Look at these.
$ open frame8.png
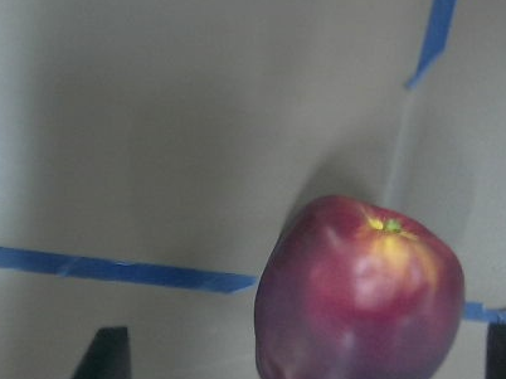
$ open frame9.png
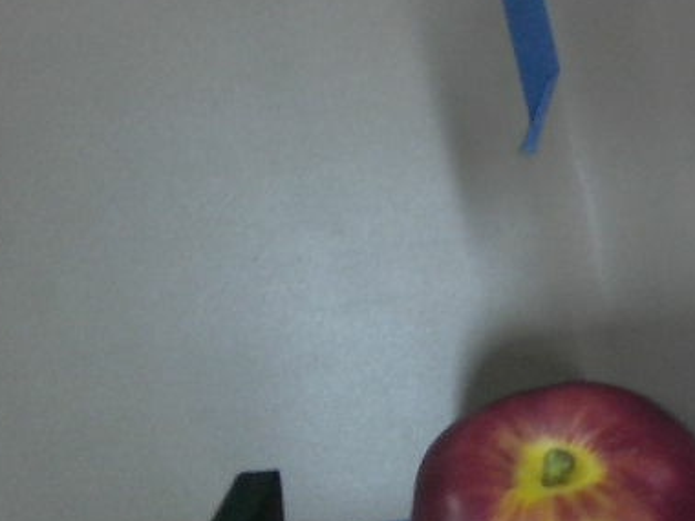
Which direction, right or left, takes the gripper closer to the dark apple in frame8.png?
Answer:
right
